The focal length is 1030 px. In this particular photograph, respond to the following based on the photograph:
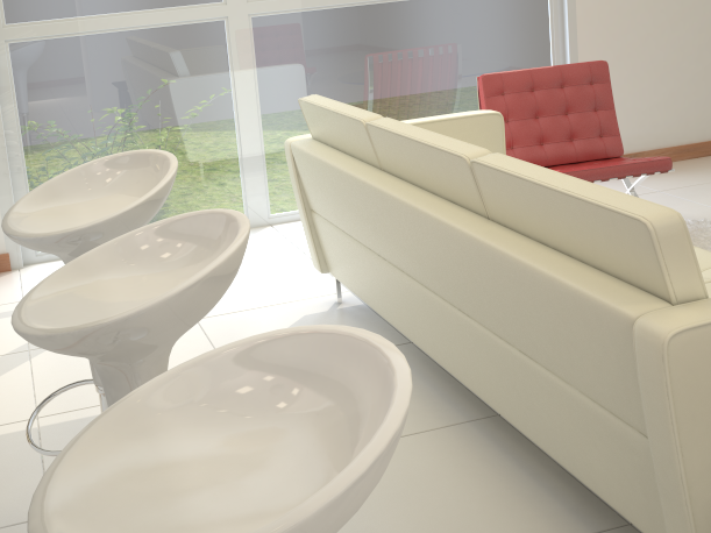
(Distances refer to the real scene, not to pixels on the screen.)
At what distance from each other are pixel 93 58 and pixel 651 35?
3370 millimetres

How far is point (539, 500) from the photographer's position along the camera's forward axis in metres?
2.86

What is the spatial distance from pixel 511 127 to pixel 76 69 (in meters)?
2.28

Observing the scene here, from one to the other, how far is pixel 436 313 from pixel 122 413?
6.34 feet

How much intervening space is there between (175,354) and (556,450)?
1.82 m

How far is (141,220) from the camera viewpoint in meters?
2.41

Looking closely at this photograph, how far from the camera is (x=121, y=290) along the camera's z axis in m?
1.93

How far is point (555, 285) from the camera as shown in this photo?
2.31 m

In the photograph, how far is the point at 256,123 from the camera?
5665 millimetres

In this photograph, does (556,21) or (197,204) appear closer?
(197,204)

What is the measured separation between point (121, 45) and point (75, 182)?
2839mm

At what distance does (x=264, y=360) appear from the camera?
1368 millimetres

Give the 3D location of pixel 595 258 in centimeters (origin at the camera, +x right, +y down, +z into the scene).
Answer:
(52, -2, 231)

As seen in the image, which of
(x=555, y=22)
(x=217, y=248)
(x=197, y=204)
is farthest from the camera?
(x=555, y=22)

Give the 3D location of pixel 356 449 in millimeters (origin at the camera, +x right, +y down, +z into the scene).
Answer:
(0, 203, 1183)

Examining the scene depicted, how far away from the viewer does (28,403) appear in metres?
3.70

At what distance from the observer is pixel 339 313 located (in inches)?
172

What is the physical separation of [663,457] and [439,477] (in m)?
1.02

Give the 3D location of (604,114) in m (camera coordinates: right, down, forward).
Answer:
(1.27, -0.78, 5.31)

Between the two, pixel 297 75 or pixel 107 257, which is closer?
pixel 107 257

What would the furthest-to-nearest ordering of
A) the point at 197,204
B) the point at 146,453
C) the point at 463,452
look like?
1. the point at 197,204
2. the point at 463,452
3. the point at 146,453

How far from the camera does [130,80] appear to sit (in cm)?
538
